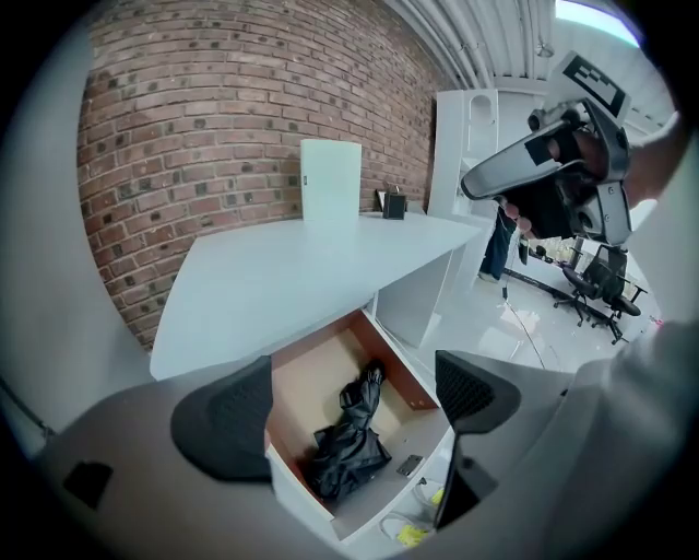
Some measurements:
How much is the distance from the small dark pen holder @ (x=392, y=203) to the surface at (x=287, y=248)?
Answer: It's about 0.557 metres.
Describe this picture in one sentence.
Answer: A gripper's camera looks over a white desk against a wall, with an open drawer holding a black folded item and another handheld device raised on the right.
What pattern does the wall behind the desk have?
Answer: It has a pattern of reddish bricks laid in rows with lighter lines between them.
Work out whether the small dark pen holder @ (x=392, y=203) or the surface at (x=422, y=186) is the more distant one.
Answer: Probably the surface at (x=422, y=186).
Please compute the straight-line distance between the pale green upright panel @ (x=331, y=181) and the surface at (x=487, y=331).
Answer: Estimated: 1.532 metres.
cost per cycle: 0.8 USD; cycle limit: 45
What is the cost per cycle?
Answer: 0.8 USD
